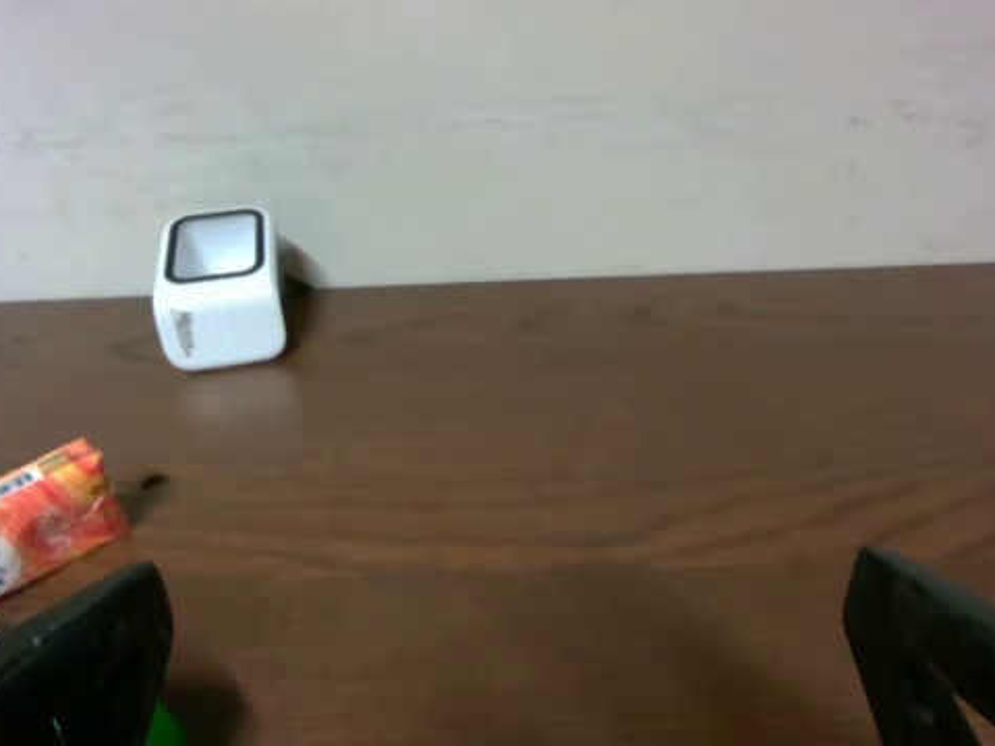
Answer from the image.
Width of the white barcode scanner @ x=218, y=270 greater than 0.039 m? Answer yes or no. yes
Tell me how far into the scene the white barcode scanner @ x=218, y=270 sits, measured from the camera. It's about 19.6 in away.
